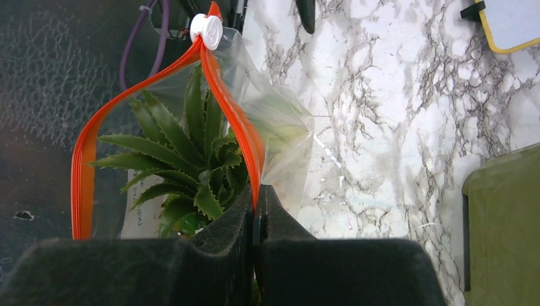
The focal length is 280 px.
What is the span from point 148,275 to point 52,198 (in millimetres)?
470

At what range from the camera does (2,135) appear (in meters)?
0.408

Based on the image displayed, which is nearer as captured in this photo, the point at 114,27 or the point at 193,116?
the point at 193,116

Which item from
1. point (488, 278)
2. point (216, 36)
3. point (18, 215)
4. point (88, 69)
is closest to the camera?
point (216, 36)

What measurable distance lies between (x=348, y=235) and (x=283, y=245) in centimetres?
37.4

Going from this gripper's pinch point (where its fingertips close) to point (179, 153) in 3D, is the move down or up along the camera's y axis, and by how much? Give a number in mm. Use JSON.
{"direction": "up", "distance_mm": 19}

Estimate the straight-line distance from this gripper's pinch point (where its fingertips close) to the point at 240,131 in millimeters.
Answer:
39

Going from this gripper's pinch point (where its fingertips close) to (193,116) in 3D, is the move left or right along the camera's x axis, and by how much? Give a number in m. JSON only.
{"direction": "left", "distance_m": 0.040}

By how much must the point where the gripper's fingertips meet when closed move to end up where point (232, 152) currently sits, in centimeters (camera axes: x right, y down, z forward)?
(-1.6, -2.0, 1.2)

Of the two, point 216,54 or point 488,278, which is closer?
point 216,54

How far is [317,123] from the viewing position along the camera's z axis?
0.414m

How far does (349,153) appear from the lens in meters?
0.405

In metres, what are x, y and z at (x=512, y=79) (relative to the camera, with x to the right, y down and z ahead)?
(0.379, -0.119, 0.429)

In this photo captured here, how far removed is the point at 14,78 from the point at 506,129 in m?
0.761

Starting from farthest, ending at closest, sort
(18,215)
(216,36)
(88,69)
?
1. (88,69)
2. (18,215)
3. (216,36)

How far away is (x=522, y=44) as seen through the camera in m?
0.388

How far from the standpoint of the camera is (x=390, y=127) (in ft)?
1.355

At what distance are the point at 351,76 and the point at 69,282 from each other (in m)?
0.446

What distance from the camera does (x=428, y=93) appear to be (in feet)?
1.393

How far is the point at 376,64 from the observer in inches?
17.10

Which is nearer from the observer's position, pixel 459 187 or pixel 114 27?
pixel 459 187

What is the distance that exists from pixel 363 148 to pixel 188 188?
30.2cm

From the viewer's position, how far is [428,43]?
0.442 m

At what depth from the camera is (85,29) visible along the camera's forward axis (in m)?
0.444

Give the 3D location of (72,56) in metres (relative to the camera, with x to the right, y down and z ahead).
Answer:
(-0.319, -0.157, 0.435)

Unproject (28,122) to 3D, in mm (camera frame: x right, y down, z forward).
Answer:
(-369, -50, 413)

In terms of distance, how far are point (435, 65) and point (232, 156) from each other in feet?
1.372
